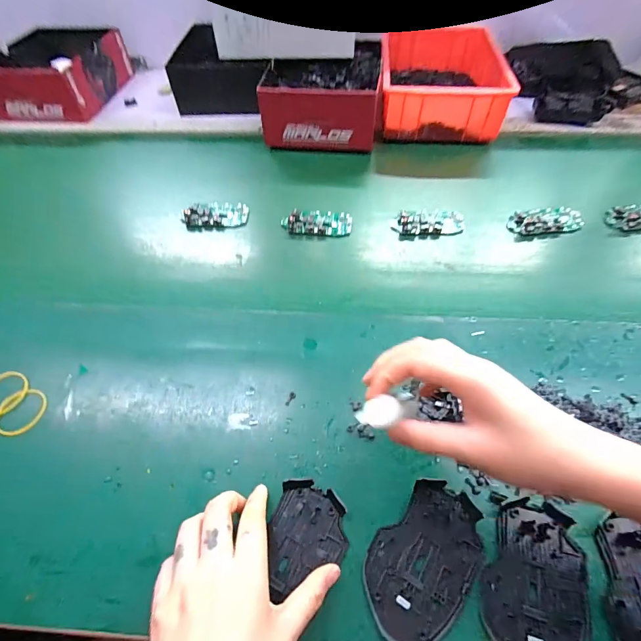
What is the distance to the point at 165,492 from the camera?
33.0 centimetres

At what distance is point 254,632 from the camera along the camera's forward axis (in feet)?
0.739

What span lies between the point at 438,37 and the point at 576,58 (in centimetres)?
26.1

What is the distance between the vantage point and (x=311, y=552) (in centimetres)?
29.9

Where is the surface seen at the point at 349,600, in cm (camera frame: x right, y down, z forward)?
(2.2, 21.4, 28.2)

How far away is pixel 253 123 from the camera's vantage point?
0.691 metres

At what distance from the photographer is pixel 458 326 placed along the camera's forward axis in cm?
41.6

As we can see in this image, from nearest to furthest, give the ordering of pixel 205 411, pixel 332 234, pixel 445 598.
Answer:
pixel 445 598 → pixel 205 411 → pixel 332 234

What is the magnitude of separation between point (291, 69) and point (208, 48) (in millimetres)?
152

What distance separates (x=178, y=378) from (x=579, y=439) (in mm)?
345

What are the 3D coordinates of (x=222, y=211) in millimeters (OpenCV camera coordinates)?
(-144, -160, 544)

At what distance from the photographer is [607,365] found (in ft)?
1.258

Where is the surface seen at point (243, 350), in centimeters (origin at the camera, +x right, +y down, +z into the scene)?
(-8.4, 3.2, 40.1)

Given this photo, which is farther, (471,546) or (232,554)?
(471,546)

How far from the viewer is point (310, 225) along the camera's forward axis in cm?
51.8

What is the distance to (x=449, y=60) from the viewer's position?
753 mm

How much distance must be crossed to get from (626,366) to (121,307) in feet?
1.872

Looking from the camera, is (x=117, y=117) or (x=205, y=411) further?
(x=117, y=117)

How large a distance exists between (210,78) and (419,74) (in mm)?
413

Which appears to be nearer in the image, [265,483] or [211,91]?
[265,483]

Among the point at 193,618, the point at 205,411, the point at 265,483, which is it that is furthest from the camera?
the point at 205,411

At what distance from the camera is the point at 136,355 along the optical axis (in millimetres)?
406

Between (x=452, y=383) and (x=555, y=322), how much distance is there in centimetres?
25.8
